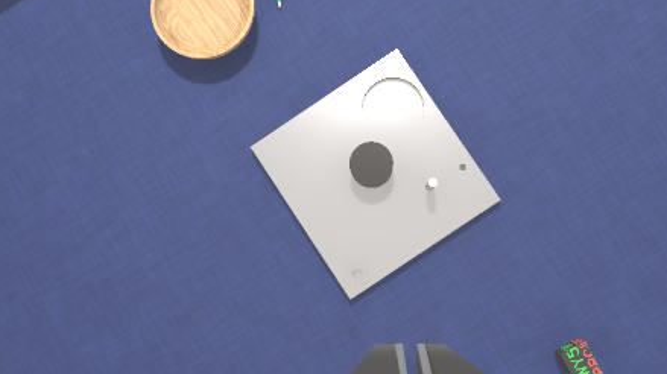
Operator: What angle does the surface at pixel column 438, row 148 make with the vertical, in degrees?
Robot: About 90 degrees
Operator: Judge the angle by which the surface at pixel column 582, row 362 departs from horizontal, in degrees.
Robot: About 0 degrees
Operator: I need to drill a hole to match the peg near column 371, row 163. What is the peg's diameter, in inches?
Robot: About 1.4 inches
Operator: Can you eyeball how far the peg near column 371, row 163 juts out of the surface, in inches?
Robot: About 0.7 inches
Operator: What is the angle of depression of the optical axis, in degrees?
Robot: About 81 degrees
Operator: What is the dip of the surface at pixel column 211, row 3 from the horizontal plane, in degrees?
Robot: About 0 degrees
